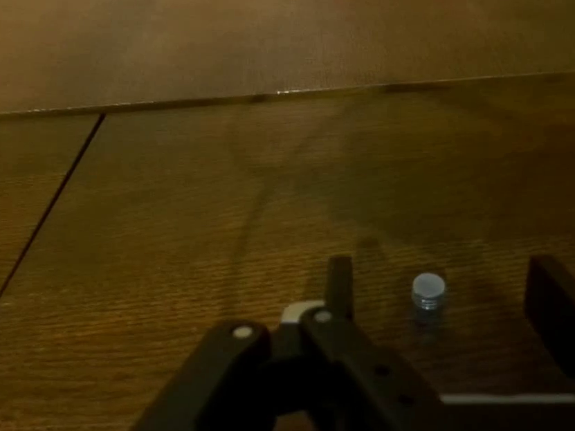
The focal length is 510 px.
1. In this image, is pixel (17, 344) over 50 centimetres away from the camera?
no
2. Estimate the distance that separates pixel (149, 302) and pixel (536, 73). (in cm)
Somewhere around 25.8 centimetres.
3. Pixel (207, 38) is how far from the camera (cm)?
It's about 39.4 centimetres away.
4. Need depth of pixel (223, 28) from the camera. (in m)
Depth: 0.403 metres.
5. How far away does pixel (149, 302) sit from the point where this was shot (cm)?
Approximately 21.3 centimetres.
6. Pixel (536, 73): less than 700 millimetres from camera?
yes
